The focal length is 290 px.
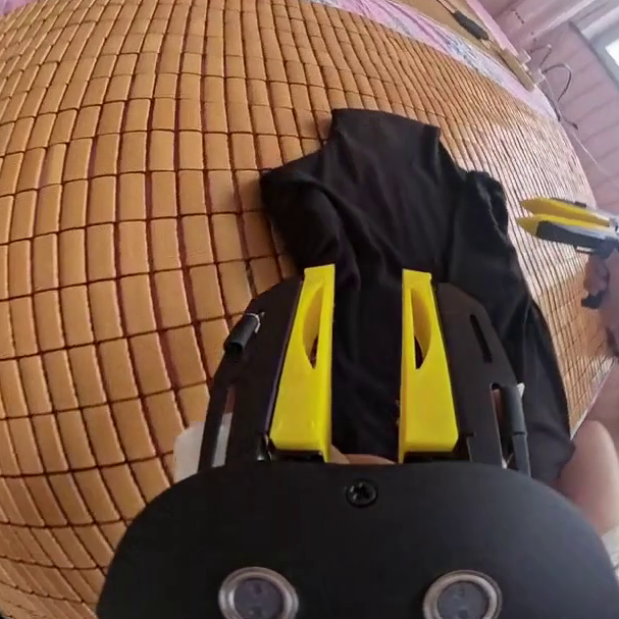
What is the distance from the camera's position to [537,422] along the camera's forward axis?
12.59 inches

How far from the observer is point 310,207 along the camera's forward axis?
0.21 m

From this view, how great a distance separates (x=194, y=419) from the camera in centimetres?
19.5

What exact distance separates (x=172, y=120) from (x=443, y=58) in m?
0.60

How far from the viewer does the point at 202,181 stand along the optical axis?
0.22 metres

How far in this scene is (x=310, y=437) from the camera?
0.07 m

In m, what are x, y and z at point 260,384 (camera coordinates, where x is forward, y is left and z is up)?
(0.080, 0.014, -0.021)

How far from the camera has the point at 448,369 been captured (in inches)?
2.94

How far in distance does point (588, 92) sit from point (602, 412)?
1.99 meters

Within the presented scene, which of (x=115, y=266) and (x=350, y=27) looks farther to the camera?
(x=350, y=27)

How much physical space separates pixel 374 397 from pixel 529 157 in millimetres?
689

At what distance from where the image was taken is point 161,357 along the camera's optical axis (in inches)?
7.67

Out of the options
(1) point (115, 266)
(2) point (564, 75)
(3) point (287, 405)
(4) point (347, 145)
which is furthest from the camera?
(2) point (564, 75)

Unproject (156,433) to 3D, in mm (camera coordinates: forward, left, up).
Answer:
(184, 111, -89)

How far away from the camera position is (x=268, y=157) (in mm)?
248

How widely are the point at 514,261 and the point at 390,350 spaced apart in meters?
0.27

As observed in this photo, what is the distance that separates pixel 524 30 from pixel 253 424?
85.00 inches

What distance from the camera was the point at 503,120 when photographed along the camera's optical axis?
0.47 m

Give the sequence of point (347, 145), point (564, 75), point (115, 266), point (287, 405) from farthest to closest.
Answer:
point (564, 75)
point (347, 145)
point (115, 266)
point (287, 405)

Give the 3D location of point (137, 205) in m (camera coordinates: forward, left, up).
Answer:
(0.200, 0.140, 0.075)

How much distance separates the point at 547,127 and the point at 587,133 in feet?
2.66

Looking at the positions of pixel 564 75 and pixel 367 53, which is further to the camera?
pixel 564 75

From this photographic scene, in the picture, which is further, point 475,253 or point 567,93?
point 567,93
